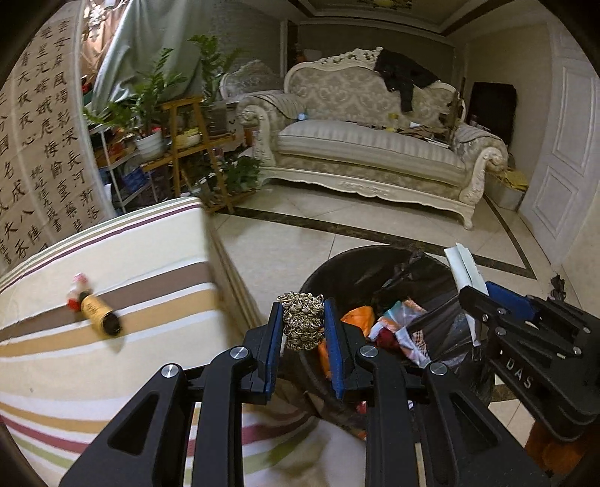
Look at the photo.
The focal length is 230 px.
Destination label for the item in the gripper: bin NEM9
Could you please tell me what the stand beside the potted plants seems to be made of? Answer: Wood
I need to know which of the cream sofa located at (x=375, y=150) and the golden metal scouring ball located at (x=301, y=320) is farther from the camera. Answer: My answer is the cream sofa.
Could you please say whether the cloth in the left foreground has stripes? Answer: Yes, it does.
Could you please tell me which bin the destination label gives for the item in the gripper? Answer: Bin NEM9
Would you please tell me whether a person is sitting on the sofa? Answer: No, nobody is sitting on the sofa.
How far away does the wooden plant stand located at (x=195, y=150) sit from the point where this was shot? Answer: Approximately 102.4cm.
